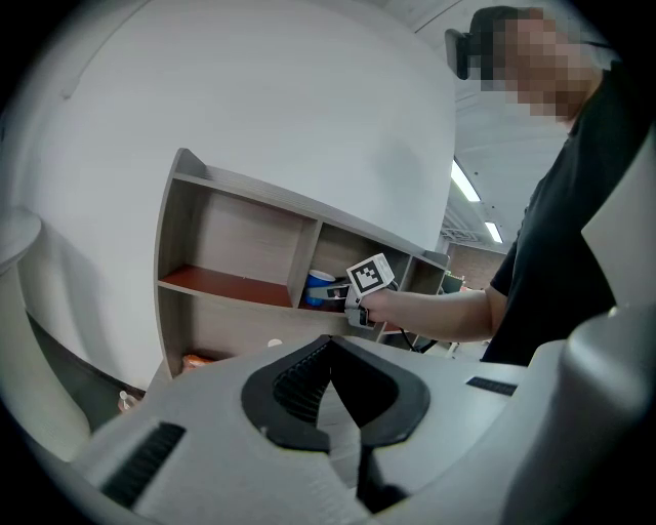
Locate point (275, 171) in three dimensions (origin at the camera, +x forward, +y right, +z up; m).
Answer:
(0.376, -0.145, 0.243)

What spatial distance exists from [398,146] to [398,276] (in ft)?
1.621

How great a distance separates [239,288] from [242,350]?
27.7 cm

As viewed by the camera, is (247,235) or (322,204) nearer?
(247,235)

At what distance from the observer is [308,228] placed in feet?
1.206

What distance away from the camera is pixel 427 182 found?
0.581 m

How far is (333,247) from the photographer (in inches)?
19.25

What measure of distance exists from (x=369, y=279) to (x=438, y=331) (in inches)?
6.96

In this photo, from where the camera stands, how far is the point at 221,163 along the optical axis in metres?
0.319

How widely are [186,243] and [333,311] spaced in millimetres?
425

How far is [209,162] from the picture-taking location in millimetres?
305

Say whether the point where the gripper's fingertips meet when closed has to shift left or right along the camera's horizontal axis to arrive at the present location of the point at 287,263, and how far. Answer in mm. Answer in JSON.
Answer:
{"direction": "left", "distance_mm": 128}

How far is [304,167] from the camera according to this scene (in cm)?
40.0

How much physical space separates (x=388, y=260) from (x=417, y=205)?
0.972 ft

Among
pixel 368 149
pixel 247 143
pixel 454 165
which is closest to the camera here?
pixel 247 143

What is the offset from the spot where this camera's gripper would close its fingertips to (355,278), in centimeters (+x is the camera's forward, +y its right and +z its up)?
(19.6, 4.5, 1.8)

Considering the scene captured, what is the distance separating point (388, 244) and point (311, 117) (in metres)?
0.446

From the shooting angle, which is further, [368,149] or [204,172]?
[368,149]

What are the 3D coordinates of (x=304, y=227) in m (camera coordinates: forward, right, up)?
(0.399, -0.062, 0.089)

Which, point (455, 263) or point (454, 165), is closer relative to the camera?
point (454, 165)

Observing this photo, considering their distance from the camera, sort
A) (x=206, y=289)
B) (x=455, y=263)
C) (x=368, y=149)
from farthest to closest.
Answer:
(x=455, y=263) > (x=368, y=149) > (x=206, y=289)

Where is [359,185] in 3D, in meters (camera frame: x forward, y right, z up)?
(0.470, 0.100, 0.247)

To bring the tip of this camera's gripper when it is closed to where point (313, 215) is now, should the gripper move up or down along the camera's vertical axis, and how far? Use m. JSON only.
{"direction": "up", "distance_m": 0.147}

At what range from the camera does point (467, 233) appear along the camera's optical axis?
10.981 ft

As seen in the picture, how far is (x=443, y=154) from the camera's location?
23.23 inches

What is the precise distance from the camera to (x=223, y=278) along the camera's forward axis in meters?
0.351

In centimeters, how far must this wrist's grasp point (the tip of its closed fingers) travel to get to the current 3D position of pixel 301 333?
47.0
